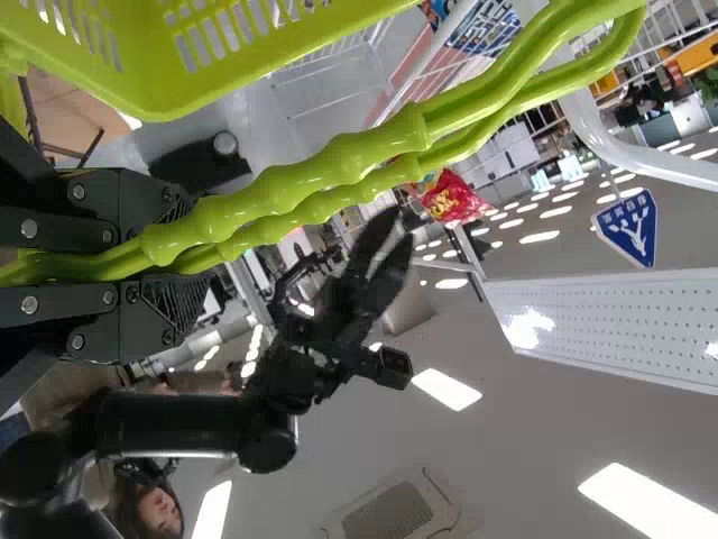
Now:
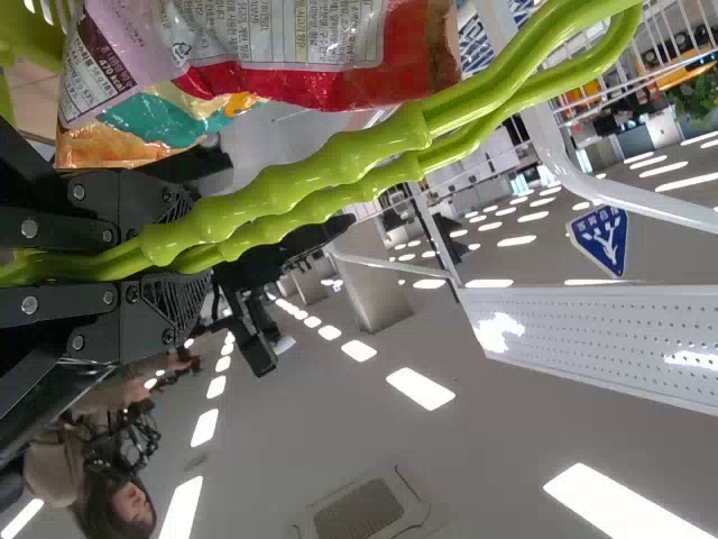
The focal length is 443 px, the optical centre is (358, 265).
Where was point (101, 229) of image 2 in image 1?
on the gripper
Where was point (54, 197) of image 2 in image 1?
on the gripper
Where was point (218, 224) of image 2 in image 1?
moved
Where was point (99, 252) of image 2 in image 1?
on the gripper
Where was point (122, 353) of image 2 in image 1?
on the gripper
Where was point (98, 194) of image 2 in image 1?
on the gripper
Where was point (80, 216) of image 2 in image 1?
on the gripper
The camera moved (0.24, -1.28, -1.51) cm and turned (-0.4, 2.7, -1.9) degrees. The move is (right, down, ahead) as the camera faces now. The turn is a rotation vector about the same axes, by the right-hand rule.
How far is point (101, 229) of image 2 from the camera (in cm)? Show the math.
In image 1: it moves with the camera, so can't triangulate
Depth by eye ~ 14.1 cm
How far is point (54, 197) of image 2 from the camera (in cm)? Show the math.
In image 1: it moves with the camera, so can't triangulate
Depth by eye ~ 12.8 cm
